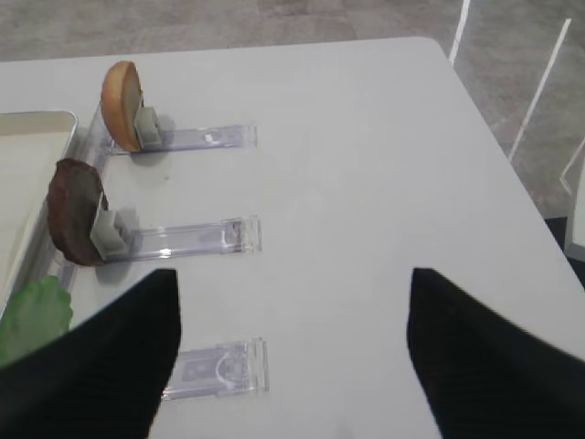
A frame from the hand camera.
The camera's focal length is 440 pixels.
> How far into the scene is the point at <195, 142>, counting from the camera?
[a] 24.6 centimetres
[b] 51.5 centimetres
b
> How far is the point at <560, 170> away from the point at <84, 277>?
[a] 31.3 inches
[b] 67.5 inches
b
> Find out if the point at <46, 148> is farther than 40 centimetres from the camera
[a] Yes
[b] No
a
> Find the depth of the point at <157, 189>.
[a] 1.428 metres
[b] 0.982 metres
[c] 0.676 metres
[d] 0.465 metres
d
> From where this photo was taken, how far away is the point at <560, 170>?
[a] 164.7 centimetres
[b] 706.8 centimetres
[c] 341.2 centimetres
a
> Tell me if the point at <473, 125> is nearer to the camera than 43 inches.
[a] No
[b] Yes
b
